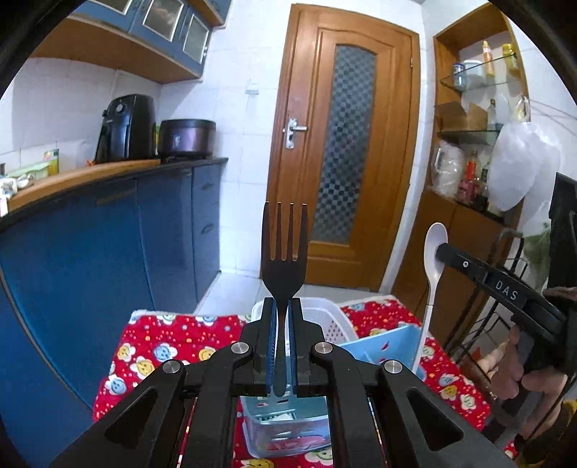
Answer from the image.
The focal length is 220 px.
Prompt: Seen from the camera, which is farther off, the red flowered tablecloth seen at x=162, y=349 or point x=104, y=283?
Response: point x=104, y=283

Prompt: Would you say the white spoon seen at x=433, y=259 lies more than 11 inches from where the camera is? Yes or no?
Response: no

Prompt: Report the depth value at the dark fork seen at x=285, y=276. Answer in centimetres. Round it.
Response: 13 centimetres

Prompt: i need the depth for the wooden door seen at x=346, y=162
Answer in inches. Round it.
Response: 47 inches

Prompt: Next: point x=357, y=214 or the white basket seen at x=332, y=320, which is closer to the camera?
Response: the white basket seen at x=332, y=320

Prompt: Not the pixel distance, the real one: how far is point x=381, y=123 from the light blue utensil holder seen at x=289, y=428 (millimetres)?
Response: 1408 millimetres

